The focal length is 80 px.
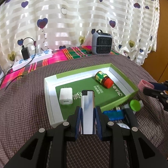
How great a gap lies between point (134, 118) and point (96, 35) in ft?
1.247

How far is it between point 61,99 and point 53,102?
0.110ft

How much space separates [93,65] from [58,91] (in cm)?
19.7

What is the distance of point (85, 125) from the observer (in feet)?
0.331

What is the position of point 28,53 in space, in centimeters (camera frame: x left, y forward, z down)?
(30.9, 34.6, -17.3)

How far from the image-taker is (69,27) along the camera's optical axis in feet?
1.296

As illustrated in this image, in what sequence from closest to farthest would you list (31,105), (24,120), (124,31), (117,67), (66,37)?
(24,120), (31,105), (117,67), (66,37), (124,31)

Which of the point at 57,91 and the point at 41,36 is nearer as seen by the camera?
the point at 57,91

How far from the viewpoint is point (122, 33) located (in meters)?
0.522

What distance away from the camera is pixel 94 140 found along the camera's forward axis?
133 millimetres

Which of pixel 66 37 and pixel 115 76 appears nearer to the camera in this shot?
pixel 115 76

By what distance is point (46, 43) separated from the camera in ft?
1.361

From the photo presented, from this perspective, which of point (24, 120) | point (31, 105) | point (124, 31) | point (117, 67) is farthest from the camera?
point (124, 31)

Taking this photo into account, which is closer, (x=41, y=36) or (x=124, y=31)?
(x=41, y=36)

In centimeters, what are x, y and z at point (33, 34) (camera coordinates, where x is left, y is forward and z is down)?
(29.6, 33.3, -29.3)

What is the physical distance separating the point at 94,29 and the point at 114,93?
46.3 centimetres

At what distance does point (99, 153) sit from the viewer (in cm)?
11.1

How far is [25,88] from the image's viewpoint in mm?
226

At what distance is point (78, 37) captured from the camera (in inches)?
18.56

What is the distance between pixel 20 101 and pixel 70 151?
20.6 cm

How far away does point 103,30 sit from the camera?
48.9 centimetres

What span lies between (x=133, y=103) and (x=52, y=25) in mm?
524

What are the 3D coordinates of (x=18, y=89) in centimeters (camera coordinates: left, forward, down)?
(24.0, 21.8, 1.6)
